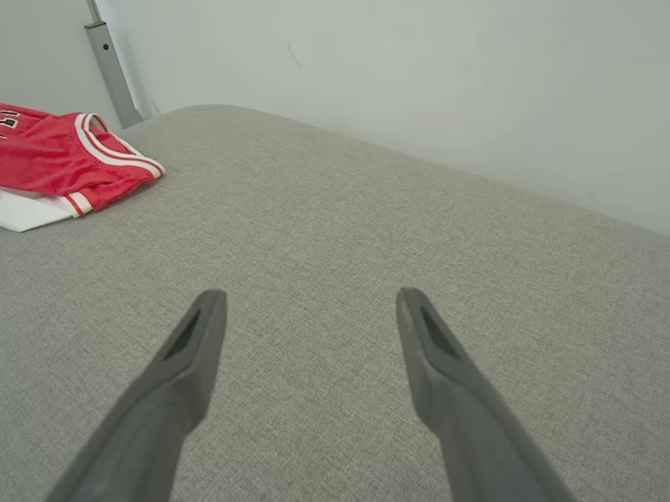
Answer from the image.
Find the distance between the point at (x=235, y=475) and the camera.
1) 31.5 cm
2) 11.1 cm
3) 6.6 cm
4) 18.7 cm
4

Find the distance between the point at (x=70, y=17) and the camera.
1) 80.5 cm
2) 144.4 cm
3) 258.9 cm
1

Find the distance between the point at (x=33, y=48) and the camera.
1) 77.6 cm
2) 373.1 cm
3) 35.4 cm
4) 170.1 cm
1

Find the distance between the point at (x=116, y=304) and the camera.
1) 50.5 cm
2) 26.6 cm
2

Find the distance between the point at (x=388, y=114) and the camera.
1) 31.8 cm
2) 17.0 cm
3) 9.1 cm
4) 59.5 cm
4

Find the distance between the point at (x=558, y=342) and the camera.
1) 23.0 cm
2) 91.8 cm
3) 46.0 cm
1

